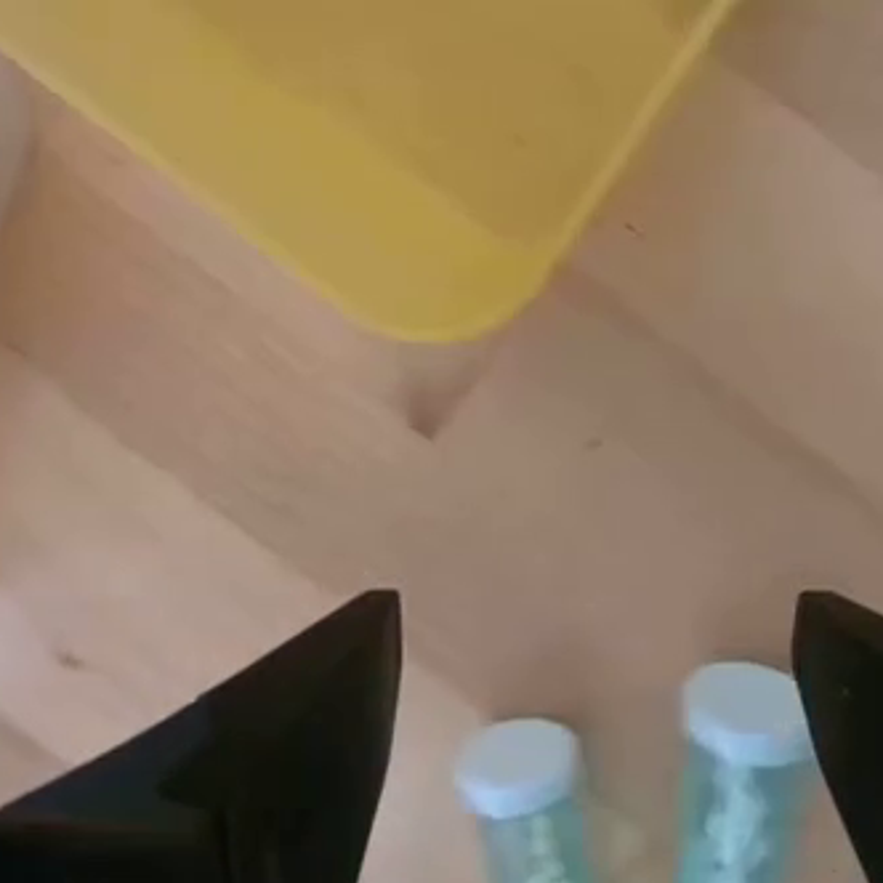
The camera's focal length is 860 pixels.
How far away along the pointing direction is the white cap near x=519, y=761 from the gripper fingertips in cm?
5.7 centimeters from the fingertips.
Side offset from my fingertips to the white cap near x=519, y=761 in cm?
Looks like 1.3 centimeters to the left.
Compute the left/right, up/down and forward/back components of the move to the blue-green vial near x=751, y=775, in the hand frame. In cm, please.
Head 3.5 centimeters to the right, 6.2 centimeters down and 4.6 centimeters forward.
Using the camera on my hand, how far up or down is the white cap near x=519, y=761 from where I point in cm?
Go 6.8 centimeters down.
